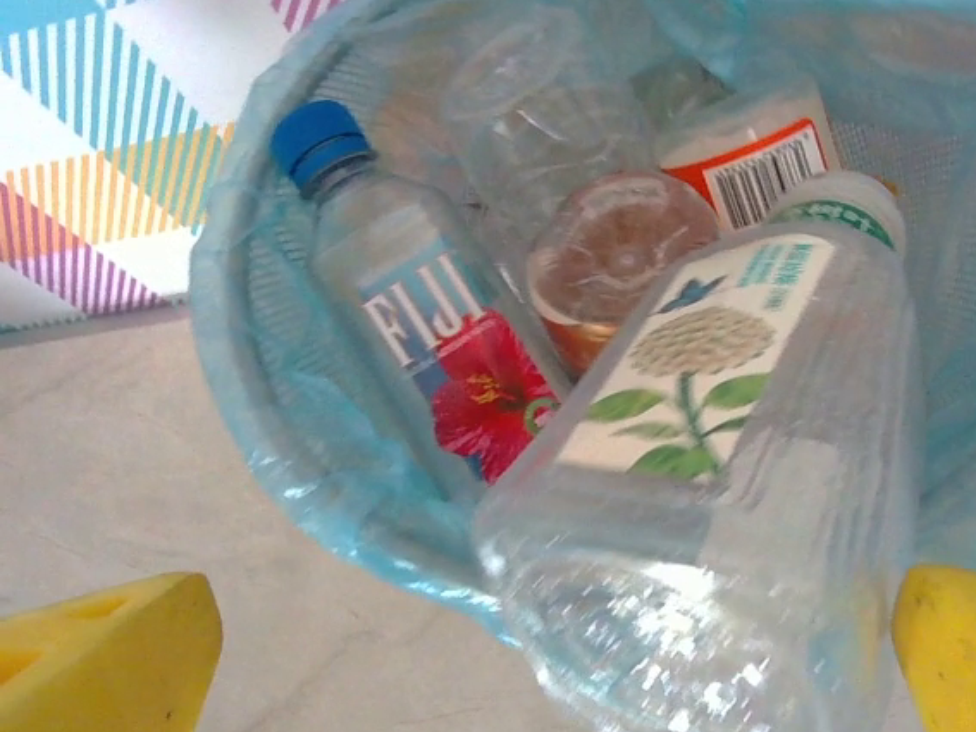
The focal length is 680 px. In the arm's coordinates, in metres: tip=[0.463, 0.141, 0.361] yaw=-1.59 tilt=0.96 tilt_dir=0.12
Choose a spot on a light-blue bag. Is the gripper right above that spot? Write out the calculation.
Light-blue bag: pixel (260, 434)
Where the gripper would land: (674, 682)
Offset right in the picture ≈ -0.092 m
Offset up in the picture ≈ 0.054 m
Picture right, in the arm's axes = (cos(yaw), sin(yaw)) = (cos(-1.59), sin(-1.59)) = (-0.019, -1.000)
Picture up, in the arm's axes = (-sin(yaw), cos(yaw)) = (1.000, -0.019)
Move = offset right · picture right + offset up · picture up = -0.092 · (-0.019, -1.000) + 0.054 · (1.000, -0.019) = (0.056, 0.091) m
New position = tip + move = (0.463, 0.141) + (0.056, 0.091) = (0.519, 0.232) m
Length of the move = √(0.056² + 0.091²) = 0.107 m
Lined up (within 0.02 m)? 0.107 ≥ 0.02, so no
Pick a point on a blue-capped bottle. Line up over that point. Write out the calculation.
Blue-capped bottle: pixel (415, 316)
Where the gripper would land: (674, 682)
Offset right in the picture ≈ -0.059 m
Offset up in the picture ≈ 0.098 m
Picture right, in the arm's axes = (cos(yaw), sin(yaw)) = (cos(-1.59), sin(-1.59)) = (-0.019, -1.000)
Picture up, in the arm's axes = (-sin(yaw), cos(yaw)) = (1.000, -0.019)
Move = offset right · picture right + offset up · picture up = -0.059 · (-0.019, -1.000) + 0.098 · (1.000, -0.019) = (0.099, 0.057) m
New position = tip + move = (0.463, 0.141) + (0.099, 0.057) = (0.562, 0.198) m
Length of the move = √(0.099² + 0.057²) = 0.114 m
Lined up to begin with (within 0.02 m)? 0.114 ≥ 0.02, so no
